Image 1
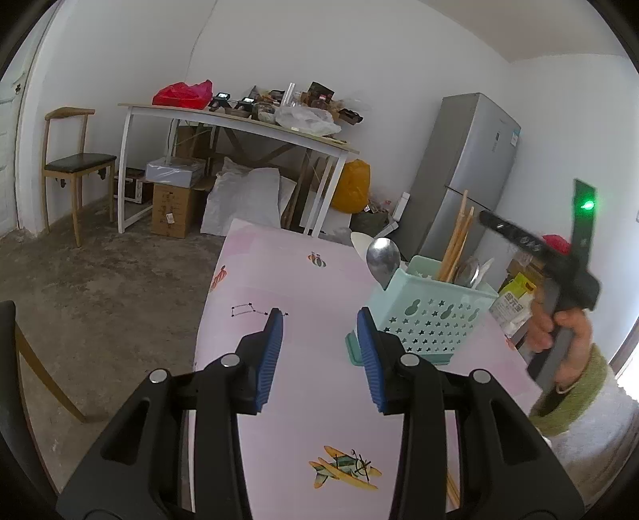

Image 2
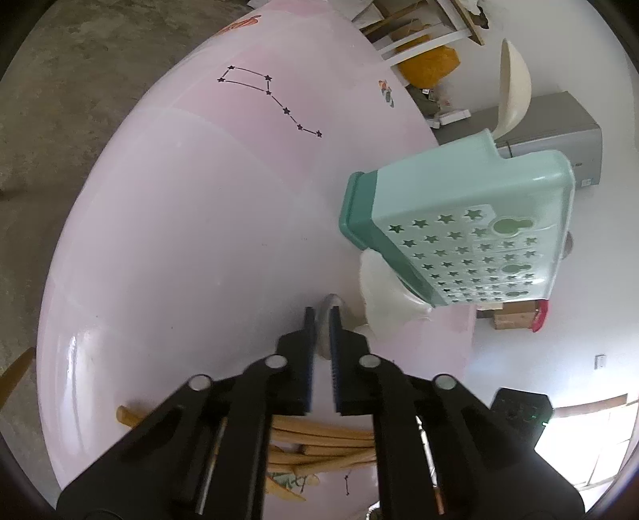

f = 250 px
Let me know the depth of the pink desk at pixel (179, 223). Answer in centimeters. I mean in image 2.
8.6
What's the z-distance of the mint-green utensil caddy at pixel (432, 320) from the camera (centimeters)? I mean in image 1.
27.3
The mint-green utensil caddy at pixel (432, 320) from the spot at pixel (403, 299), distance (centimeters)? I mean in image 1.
6.5
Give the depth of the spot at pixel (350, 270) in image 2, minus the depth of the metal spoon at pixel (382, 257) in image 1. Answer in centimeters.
-9.2
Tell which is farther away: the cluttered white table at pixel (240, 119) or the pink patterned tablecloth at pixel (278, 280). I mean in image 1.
cluttered white table
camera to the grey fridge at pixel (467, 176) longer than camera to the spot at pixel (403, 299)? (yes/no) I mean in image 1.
Yes
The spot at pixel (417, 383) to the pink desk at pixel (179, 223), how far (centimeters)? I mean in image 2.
10.4
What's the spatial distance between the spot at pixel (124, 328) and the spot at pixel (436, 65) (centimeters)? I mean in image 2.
177.1
